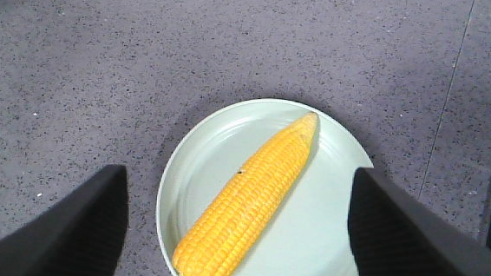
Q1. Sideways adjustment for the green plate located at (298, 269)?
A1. My estimate is 4.7 centimetres right.

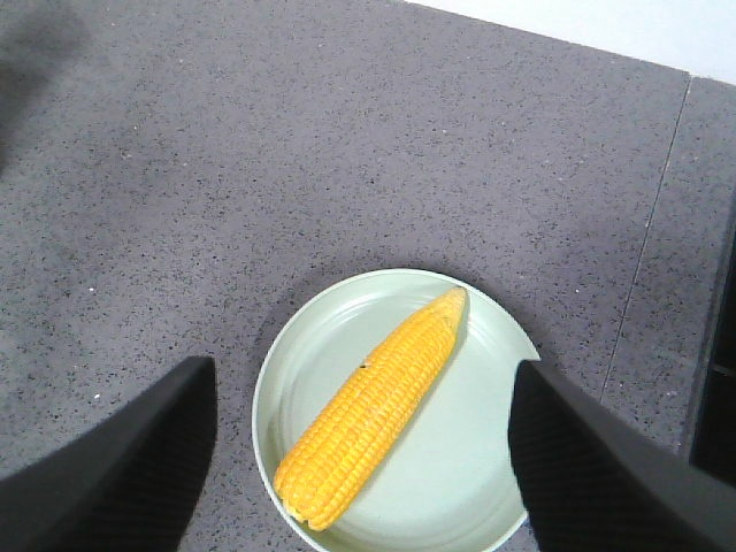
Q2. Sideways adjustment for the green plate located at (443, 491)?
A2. My estimate is 4.7 centimetres right.

